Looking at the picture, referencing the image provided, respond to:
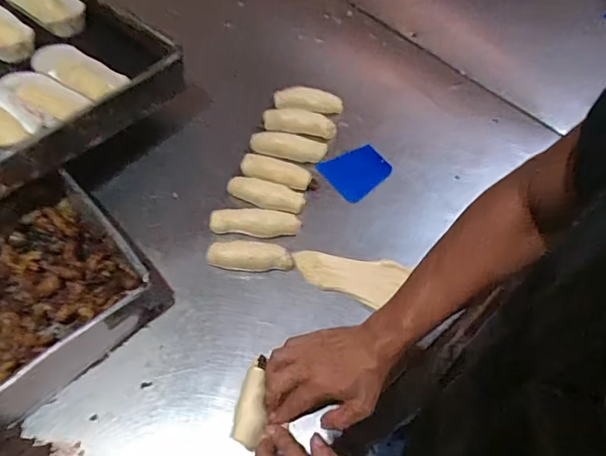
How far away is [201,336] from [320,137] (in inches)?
13.35

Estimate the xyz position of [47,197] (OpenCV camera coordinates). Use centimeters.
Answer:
(-32.9, -3.7, 60.4)

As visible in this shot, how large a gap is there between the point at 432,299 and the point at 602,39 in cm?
101.8

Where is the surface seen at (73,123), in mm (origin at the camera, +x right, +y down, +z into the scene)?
(-272, -122, 563)

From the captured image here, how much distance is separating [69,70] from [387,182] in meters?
0.468

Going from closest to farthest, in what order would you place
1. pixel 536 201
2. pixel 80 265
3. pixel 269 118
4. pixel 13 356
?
pixel 536 201
pixel 13 356
pixel 80 265
pixel 269 118

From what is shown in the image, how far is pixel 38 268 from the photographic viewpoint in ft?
1.798

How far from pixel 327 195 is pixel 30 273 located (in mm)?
377

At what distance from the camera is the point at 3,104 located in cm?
60.7

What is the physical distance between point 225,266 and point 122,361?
159 millimetres

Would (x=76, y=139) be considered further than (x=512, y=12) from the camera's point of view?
No

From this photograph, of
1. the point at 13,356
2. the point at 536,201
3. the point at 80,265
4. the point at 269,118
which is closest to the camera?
the point at 536,201

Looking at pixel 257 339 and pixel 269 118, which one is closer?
pixel 257 339

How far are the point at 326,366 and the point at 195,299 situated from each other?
0.189 meters

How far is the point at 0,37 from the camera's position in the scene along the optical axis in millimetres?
702

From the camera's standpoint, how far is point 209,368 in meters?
0.509

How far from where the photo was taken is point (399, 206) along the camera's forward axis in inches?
25.17

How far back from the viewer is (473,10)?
42.88 inches

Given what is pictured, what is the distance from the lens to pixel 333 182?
64.9cm

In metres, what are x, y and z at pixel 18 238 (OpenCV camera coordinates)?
(-0.351, 0.015, 0.576)

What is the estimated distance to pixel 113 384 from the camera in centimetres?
49.5

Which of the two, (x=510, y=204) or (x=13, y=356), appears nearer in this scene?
(x=510, y=204)

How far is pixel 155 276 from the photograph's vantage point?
1.853ft
